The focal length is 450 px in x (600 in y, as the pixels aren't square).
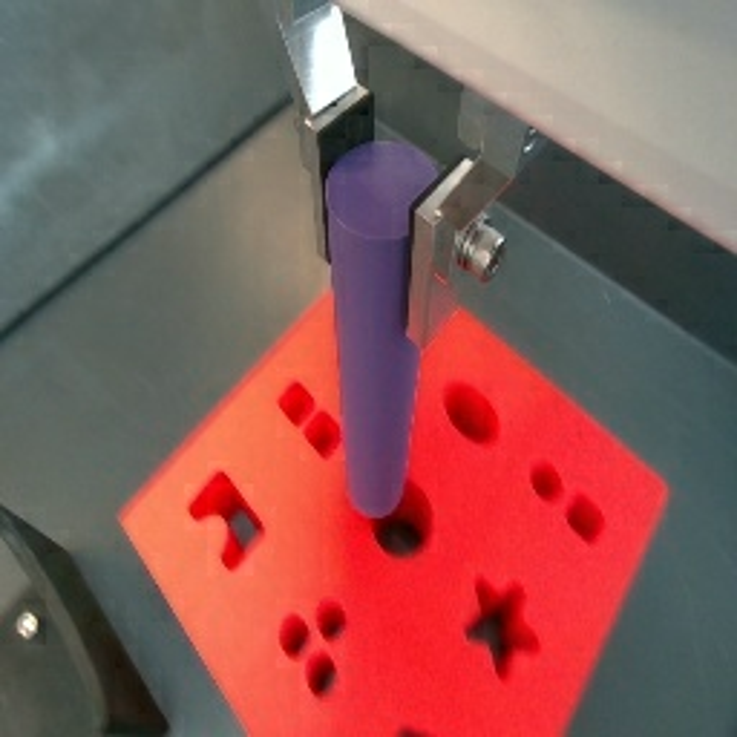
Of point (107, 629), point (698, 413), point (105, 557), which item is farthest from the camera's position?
point (698, 413)

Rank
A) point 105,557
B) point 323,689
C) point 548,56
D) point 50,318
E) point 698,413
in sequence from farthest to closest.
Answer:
1. point 50,318
2. point 698,413
3. point 105,557
4. point 323,689
5. point 548,56

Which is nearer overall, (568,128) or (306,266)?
(568,128)

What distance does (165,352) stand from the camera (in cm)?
37.1

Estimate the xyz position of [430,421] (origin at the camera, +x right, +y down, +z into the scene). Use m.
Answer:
(0.045, 0.026, 0.286)

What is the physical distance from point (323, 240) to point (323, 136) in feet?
0.080

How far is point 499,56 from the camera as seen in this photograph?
0.075m

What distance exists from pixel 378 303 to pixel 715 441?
0.333 m

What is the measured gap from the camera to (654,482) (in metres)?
0.266

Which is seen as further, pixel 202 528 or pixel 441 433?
pixel 441 433

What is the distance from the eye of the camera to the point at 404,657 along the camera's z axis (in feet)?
0.755

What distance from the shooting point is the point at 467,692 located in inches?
8.78

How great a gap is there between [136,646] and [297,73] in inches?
10.96

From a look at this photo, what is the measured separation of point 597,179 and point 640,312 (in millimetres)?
95

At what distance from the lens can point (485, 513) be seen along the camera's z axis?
26.1cm

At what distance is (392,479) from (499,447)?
0.342 ft

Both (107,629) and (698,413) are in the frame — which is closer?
(107,629)

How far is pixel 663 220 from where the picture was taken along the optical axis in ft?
1.107

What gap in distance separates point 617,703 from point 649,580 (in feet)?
0.213

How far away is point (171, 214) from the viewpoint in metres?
0.439

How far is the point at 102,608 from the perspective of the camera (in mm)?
289

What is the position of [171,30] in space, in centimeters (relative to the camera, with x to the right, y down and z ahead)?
(-18.8, -25.3, 44.4)

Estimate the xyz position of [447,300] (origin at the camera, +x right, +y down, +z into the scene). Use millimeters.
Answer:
(24, -14, 122)
